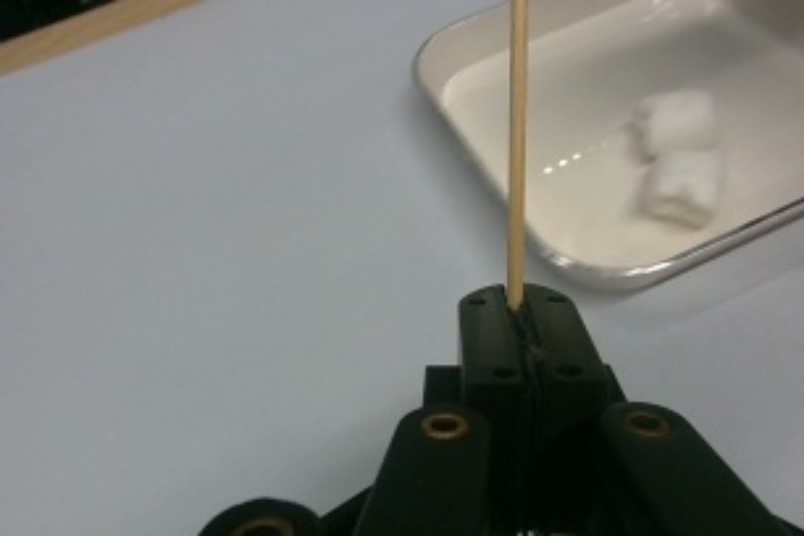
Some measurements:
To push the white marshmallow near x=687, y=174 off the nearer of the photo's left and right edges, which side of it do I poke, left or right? left
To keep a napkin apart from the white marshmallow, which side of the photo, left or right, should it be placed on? left
